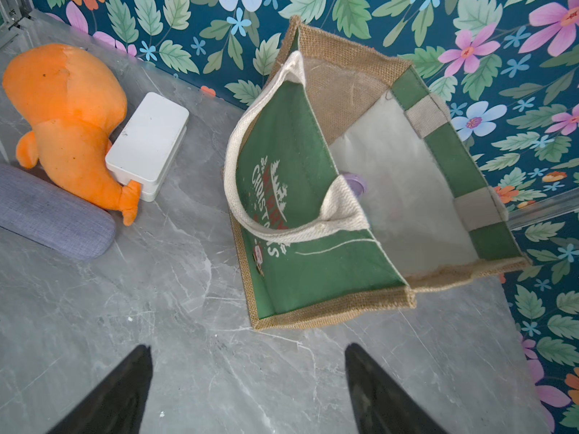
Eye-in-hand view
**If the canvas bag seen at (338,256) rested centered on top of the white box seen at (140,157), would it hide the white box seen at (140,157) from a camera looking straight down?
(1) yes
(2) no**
(1)

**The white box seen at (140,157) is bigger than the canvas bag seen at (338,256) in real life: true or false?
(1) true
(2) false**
(2)

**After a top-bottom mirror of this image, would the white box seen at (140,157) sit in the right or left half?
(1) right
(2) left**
(2)

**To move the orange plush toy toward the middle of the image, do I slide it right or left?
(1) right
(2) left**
(1)

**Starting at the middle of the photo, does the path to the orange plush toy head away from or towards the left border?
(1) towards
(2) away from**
(1)

